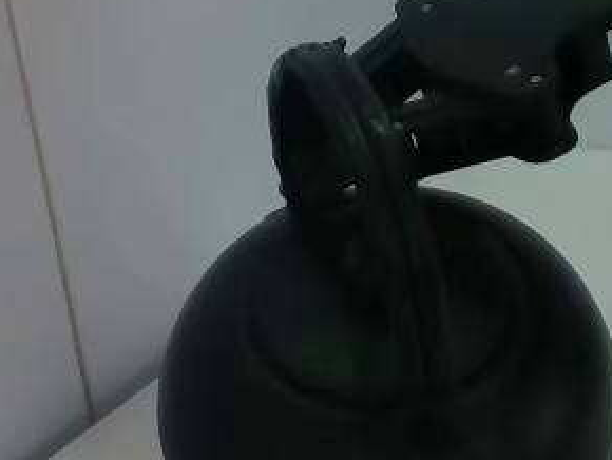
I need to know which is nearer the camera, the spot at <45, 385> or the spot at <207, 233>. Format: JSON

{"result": "spot at <45, 385>"}

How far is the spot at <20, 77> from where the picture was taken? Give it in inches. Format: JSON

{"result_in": 21.9}

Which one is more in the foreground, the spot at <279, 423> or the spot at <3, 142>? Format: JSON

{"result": "spot at <279, 423>"}

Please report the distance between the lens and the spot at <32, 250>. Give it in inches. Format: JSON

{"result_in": 22.6}

